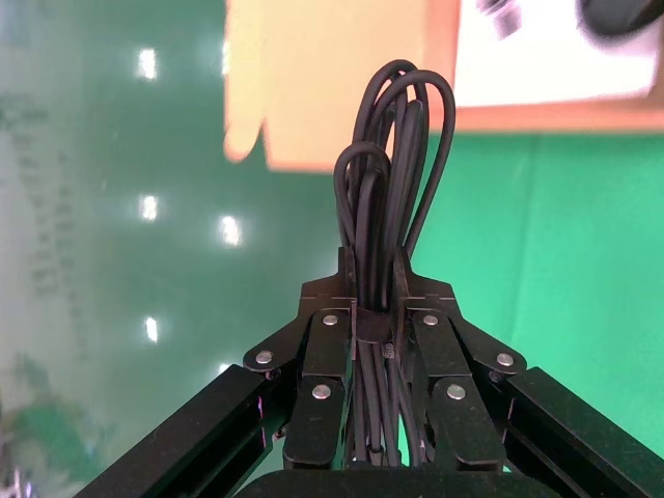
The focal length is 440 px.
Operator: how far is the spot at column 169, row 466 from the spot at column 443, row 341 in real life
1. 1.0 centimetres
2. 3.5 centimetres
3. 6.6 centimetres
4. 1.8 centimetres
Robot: 3
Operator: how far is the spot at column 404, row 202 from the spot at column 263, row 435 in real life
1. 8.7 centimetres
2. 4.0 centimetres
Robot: 1
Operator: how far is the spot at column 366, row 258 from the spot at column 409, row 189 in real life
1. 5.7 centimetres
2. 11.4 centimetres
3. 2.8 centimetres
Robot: 3
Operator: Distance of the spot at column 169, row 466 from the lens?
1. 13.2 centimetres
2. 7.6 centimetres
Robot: 2
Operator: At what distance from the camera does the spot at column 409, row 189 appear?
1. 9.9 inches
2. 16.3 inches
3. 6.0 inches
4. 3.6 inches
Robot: 3
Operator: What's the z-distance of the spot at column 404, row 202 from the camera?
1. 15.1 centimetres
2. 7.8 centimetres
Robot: 1
